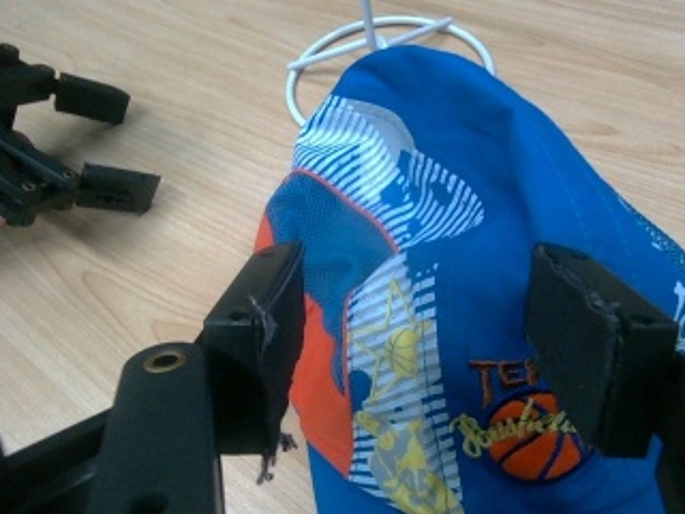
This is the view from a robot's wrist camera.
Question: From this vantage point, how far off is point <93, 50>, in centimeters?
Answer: 39.3

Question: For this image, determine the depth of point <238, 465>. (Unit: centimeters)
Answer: 19.0

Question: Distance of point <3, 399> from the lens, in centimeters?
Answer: 22.5

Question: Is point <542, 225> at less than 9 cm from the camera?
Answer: No

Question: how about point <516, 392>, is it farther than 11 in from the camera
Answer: No

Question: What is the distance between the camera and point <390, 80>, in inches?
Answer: 7.4

